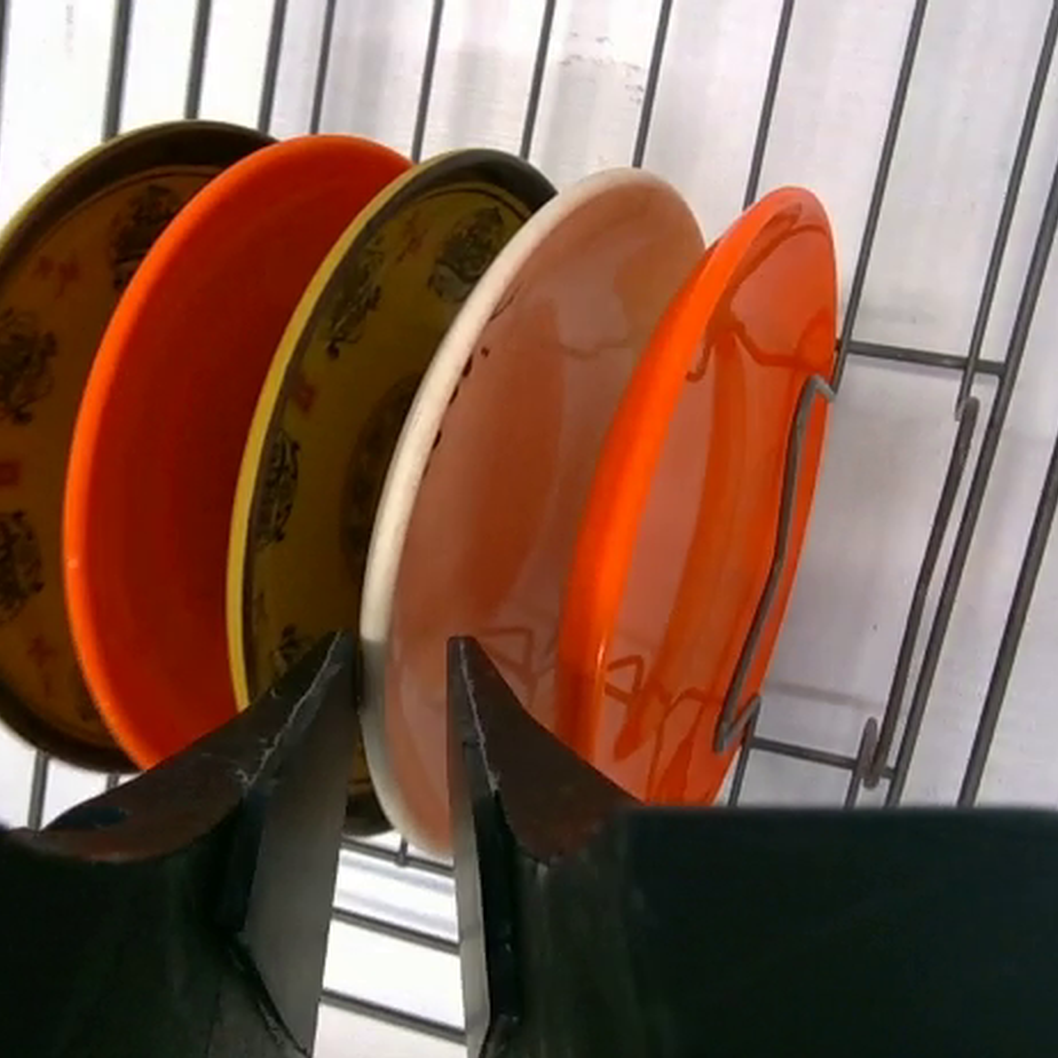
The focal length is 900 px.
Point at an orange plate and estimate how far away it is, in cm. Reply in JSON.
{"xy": [195, 330], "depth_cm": 15.9}
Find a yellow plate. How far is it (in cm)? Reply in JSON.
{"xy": [33, 310], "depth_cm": 16.7}
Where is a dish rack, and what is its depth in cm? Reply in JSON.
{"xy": [873, 768], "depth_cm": 25.7}
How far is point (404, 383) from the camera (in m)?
0.193
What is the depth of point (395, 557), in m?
0.138
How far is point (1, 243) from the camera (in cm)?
15.6
